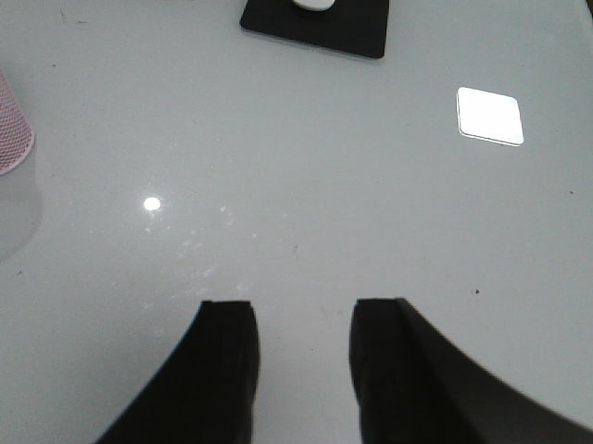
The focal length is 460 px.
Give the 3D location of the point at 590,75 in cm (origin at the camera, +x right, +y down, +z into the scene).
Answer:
(35.3, -16.2, 54.6)

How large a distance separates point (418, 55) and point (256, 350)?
0.489 m

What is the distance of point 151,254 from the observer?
346mm

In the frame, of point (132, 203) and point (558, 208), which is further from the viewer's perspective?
point (558, 208)

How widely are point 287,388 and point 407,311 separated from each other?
8.96 inches

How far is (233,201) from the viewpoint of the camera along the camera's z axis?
1.253 ft

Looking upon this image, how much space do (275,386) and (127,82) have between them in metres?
0.308

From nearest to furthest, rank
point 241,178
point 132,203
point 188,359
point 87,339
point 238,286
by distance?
point 188,359
point 87,339
point 238,286
point 132,203
point 241,178

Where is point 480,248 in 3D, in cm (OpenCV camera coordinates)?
(15.9, 3.2, 39.2)

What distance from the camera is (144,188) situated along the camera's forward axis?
1.236ft

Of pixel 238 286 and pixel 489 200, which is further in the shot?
pixel 489 200

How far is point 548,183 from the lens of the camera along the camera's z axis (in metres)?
0.442

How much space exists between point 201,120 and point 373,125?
167mm

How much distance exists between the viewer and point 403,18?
1.818 ft

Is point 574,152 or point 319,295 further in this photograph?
point 574,152

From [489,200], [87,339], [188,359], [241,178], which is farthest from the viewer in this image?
[489,200]

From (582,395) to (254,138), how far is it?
1.086ft

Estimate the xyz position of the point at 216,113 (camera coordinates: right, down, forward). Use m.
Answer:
(-0.073, -0.093, 0.432)

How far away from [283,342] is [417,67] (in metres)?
0.344

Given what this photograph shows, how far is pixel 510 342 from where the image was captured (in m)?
0.349

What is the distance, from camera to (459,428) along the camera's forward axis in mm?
68

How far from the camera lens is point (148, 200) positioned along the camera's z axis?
0.371 metres

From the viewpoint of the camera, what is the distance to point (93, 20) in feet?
1.559
